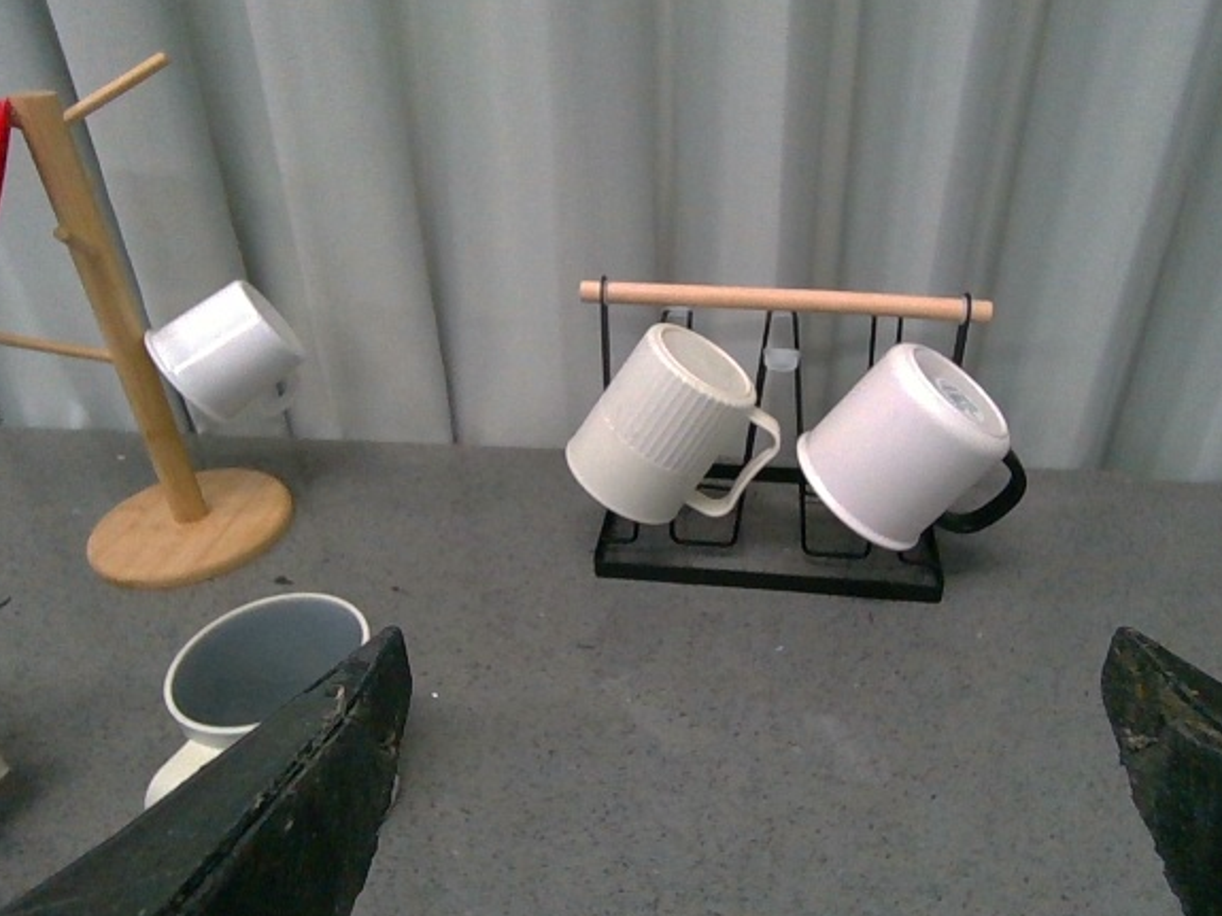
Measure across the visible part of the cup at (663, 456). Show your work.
Real size ≈ 11.2 cm
Opposite edges: (621, 513), (735, 361)
Size in pixels = sqrt((735 - 621)^2 + (513 - 361)^2) = 190 px
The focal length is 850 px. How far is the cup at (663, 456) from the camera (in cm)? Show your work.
Distance from the camera = focal length * real size / size in pixels = 850 * 11.2 / 190 = 50.1 cm
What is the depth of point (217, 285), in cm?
63.6
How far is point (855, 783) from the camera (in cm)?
41.9
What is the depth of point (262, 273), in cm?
65.6
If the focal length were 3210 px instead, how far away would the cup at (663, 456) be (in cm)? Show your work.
Distance from the camera = focal length * real size / size in pixels = 3210 * 11.2 / 190 = 189.2 cm
